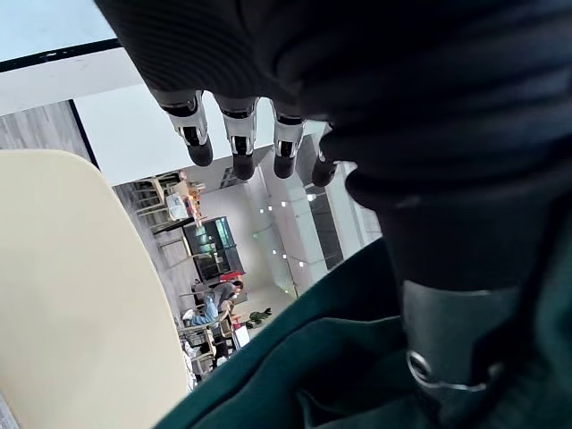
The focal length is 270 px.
what is distance of the point at x=464, y=393 to the camera
(in mm) Answer: 76
What's the camera depth reading for the point at x=233, y=122? (in mm) Answer: 148
Is the point at x=385, y=151 at less than 40 millimeters from the camera? True or false? Answer: False
Give me the direct distance from the point at x=98, y=398 to the point at x=385, y=151. (in mm) Answer: 387
How far does the camera sit from the point at x=420, y=147? (in mm) Answer: 57
camera to the point at x=98, y=398 longer than camera to the point at x=252, y=20? True or false? Answer: True
Tell me how far into the scene the point at x=180, y=406 sits, measured from the camera. (in mm) Answer: 108
Measure the point at x=420, y=147 to the point at x=180, y=406, straight line. (in mm) Answer: 125
